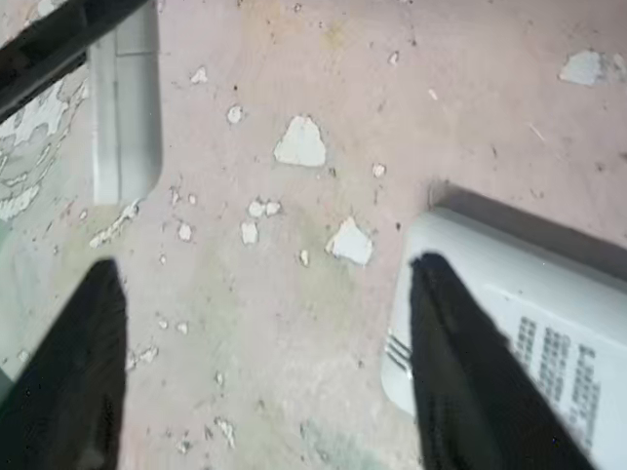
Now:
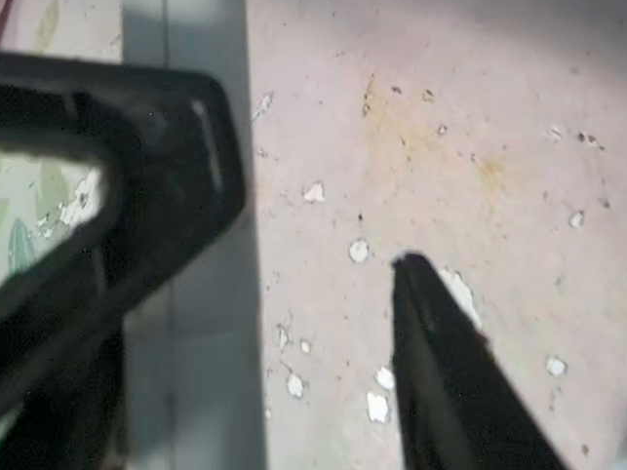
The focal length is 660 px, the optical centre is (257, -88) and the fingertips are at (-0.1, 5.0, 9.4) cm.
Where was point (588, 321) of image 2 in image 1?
[401, 131]
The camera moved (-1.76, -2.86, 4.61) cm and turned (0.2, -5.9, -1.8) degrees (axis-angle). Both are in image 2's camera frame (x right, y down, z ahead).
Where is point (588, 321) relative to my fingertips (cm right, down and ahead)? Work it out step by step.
Same point in image 1: (401, 131)
Lens distortion: small
With the camera's turn undone = (401, 131) rotated by (-0.2, 5.9, 1.8) degrees = (467, 145)
Disparity in y = 145 − 321 = -176 px
Pixels from centre = 145 − (-88) = 233 px
Depth = (focal length × move down − pixels from centre × move ahead) / disparity = (660 × (-2.86) − 233 × 4.61) / (-176) = (-1887.6 − 1074.13) / (-176) = -2961.73 / (-176) = 16.8 cm
Right of the camera ≈ 8.4 cm
Down from the camera ≈ 9.7 cm
From the fingertips = (right, down, depth) − fingertips = (8.4, 9.7, 16.8) − (-0.1, 5.0, 9.4) = (8.5, 4.7, 7.4) cm
If I closed now, would that point be between the fingertips? no
